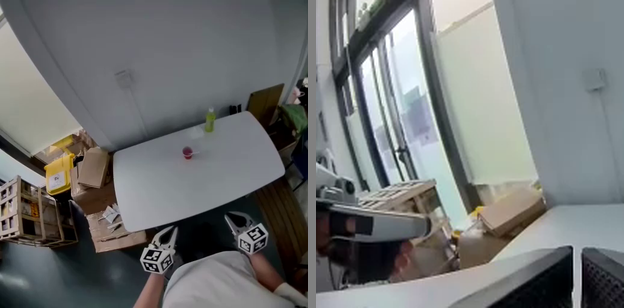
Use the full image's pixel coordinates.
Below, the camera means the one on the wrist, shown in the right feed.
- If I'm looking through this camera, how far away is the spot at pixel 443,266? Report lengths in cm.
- The camera is 155.5 centimeters from the spot at pixel 443,266.
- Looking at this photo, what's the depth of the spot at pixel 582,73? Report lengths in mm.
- Close to 729 millimeters.
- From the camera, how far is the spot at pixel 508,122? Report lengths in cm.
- 139.4 centimeters, roughly.
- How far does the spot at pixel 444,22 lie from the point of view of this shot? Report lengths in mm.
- I'd say 1647 millimeters.
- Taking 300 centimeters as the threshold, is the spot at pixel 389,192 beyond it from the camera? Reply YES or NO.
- NO
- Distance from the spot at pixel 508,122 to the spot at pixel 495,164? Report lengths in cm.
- 33.5 centimeters
